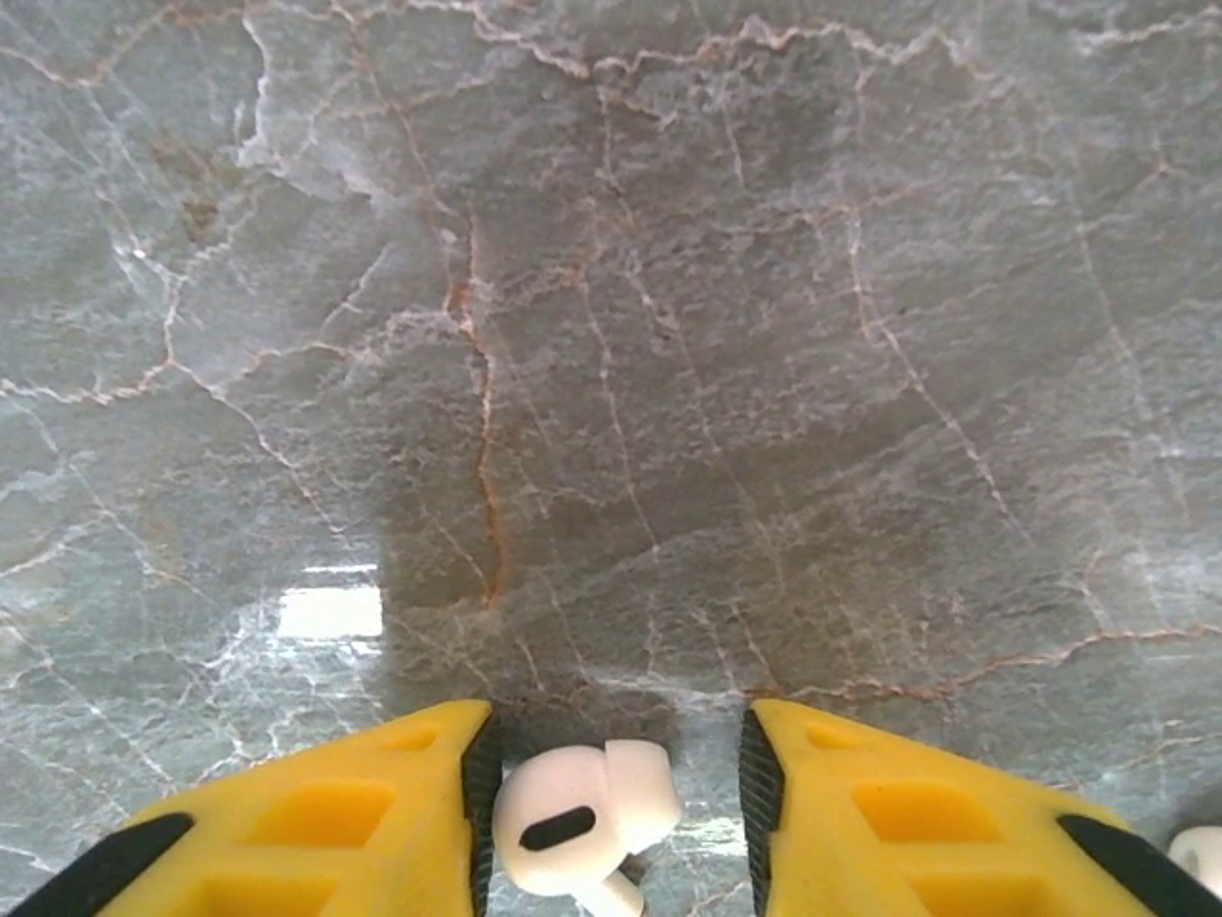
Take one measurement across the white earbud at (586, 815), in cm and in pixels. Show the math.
True span: about 1.9 cm
Endpoints: (503, 785), (657, 841)
Span in the image = sqrt((657 - 503)^2 + (841 - 785)^2) = 164 px
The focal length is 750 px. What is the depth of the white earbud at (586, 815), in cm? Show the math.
Distance from the camera = focal length * true span / span in the image = 750 * 1.9 / 164 = 8.7 cm
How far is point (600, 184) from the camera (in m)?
0.07
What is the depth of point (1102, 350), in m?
0.07
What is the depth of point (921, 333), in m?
0.07
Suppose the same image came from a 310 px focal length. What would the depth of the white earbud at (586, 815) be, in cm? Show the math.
Distance from the camera = focal length * true span / span in the image = 310 * 1.9 / 164 = 3.6 cm
